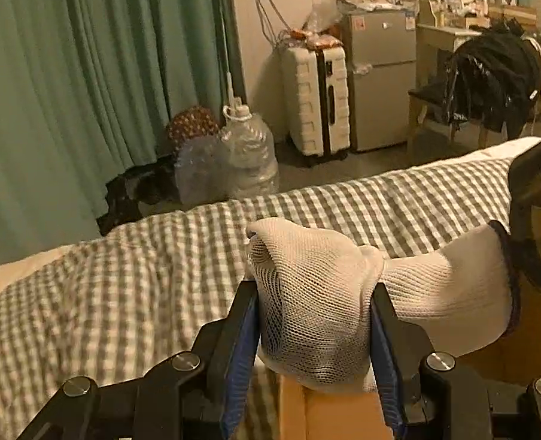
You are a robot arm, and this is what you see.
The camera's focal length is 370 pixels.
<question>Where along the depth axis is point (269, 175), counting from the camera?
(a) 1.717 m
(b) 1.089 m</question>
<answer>(a) 1.717 m</answer>
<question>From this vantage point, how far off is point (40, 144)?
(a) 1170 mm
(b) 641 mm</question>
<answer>(a) 1170 mm</answer>
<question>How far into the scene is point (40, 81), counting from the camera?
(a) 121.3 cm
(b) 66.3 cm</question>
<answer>(a) 121.3 cm</answer>
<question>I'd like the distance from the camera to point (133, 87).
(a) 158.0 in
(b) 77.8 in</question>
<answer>(b) 77.8 in</answer>
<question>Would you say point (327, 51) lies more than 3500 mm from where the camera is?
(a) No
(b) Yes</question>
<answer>(a) No</answer>
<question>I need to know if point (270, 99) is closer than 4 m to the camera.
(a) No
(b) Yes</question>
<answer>(b) Yes</answer>
